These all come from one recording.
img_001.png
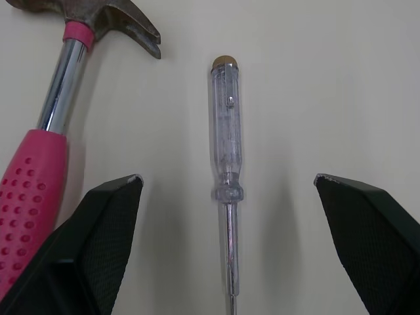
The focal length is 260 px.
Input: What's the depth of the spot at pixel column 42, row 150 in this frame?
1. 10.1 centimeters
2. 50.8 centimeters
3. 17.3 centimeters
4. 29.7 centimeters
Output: 1
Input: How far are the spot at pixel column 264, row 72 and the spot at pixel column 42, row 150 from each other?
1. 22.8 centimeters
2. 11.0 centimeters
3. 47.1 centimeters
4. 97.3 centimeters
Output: 2
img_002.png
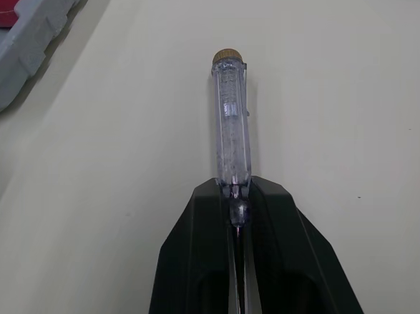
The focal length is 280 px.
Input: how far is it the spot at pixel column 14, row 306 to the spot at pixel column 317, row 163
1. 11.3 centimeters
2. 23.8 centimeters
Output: 1
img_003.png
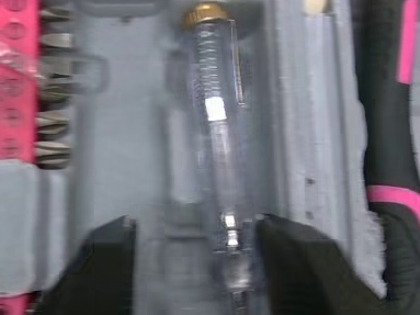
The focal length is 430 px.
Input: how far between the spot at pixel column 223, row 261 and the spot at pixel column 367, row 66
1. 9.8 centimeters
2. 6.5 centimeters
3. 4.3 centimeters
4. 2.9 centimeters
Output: 2
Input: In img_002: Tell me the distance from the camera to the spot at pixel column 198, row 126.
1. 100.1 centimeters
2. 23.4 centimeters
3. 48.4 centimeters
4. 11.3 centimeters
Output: 4
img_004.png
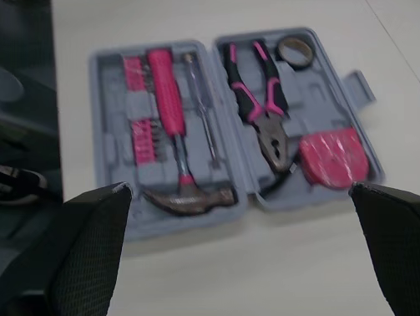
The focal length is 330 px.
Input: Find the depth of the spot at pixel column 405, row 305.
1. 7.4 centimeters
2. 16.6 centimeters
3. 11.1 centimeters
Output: 1
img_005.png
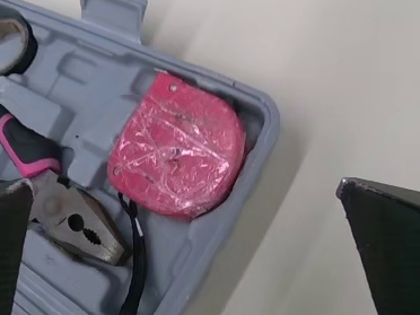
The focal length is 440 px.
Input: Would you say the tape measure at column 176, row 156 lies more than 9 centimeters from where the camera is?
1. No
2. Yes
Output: 2
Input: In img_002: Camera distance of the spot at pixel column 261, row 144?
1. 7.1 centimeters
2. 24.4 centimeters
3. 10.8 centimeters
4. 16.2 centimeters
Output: 3
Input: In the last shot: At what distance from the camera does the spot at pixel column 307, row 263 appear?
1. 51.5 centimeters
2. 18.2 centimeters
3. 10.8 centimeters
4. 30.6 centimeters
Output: 2
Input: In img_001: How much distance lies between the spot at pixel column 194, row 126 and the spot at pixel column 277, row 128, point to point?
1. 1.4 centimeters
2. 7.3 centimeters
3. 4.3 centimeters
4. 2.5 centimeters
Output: 3
